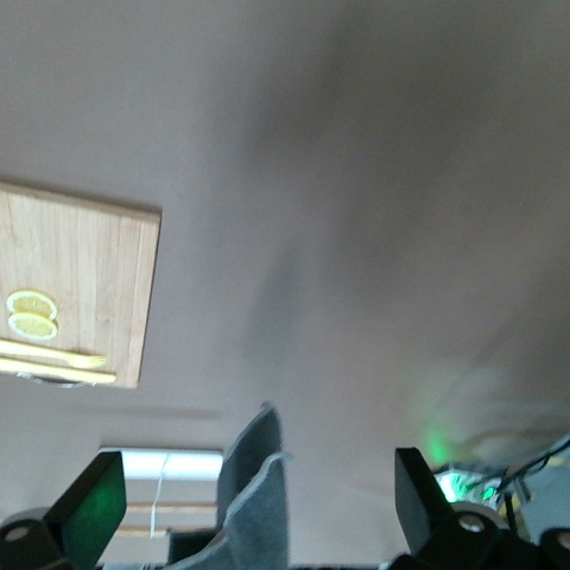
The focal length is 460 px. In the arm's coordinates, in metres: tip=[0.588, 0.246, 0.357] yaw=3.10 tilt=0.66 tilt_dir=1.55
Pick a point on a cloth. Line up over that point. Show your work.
Cloth: at (259, 500)
Going straight down, the gripper lands at: (267, 79)
Error right in the picture: about -0.012 m
Error up in the picture: about -0.191 m
Picture right, in the arm's axes = (cos(yaw), sin(yaw)) = (cos(3.10), sin(3.10)) = (-0.999, 0.042)
Picture up, in the arm's axes = (-sin(yaw), cos(yaw)) = (-0.042, -0.999)
Move = error right * picture right + error up * picture up = -0.012 * (-0.999, 0.042) + (-0.191) * (-0.042, -0.999) = (0.020, 0.190) m
Goal = tip + move = (0.588, 0.246) + (0.020, 0.190) = (0.608, 0.436) m
Length of the move = sqrt(0.020^2 + 0.190^2) = 0.191 m
Lined up already (within 0.02 m)? 0.191 >= 0.02, so no
